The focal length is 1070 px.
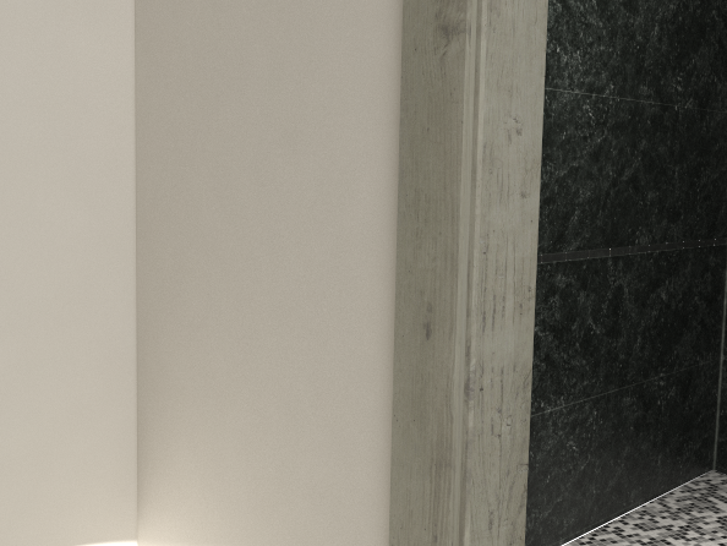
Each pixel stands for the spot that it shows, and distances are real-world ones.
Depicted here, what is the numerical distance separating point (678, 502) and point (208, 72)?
298 centimetres

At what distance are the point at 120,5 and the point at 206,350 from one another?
74cm

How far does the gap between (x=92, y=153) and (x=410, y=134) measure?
0.93m

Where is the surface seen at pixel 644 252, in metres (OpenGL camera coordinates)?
(1.08, 0.08, -4.04)

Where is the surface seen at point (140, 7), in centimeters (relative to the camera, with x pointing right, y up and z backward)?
(-45, 55, -234)

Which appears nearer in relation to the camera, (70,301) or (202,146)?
(202,146)

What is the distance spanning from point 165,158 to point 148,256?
0.73ft

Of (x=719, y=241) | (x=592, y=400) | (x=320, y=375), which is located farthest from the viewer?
(x=719, y=241)

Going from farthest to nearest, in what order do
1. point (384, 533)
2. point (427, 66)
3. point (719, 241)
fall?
point (719, 241) → point (384, 533) → point (427, 66)

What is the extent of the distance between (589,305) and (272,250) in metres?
2.06

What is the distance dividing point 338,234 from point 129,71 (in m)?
0.79

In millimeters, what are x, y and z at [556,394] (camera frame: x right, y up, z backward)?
(669, -427, -3686)

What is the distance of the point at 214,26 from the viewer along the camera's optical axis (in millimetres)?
2099

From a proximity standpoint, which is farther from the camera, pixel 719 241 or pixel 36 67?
pixel 719 241

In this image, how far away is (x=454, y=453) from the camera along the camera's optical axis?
5.18 ft

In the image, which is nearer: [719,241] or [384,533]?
[384,533]

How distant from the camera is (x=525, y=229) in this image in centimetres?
161

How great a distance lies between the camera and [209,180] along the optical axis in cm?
215

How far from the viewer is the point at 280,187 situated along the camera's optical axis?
1.95 meters

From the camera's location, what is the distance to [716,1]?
428 centimetres

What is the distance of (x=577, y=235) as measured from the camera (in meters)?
3.68

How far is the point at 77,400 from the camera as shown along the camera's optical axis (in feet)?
7.73

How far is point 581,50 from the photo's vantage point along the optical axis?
3589 millimetres
